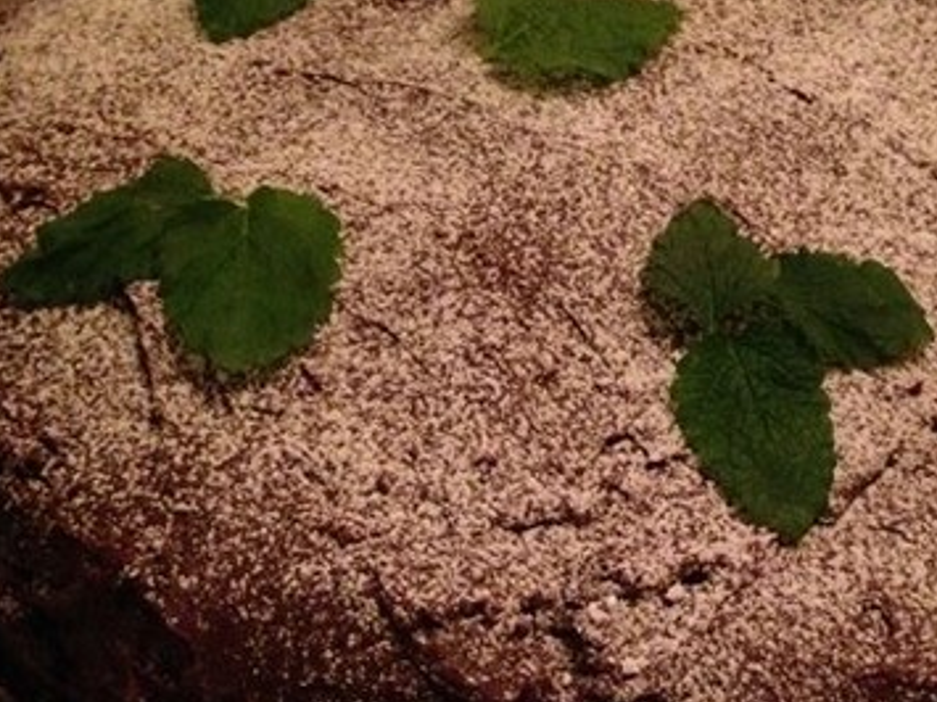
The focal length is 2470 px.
Q1. Can you tell how far the green mint leaf at column 758, row 423 is from the camera? Roughly is fine.
A1. around 40cm

Q2. The chocolate cake at column 529, row 352 — depth? Roughly is fine.
A2. around 41cm

Q3. Guess how far the spot at column 465, row 534 is from the lens. Roughly is fine.
A3. around 39cm

Q4. If I'm looking through this camera, how far away is the spot at column 220, row 151? Roughly is fine.
A4. around 43cm

Q5. Let me know the depth of the spot at column 333, row 77. Roughly is fine.
A5. around 45cm

Q6. Between the spot at column 505, row 46 and the green mint leaf at column 758, row 423, what's the distance? Roughly is fine.
A6. around 10cm

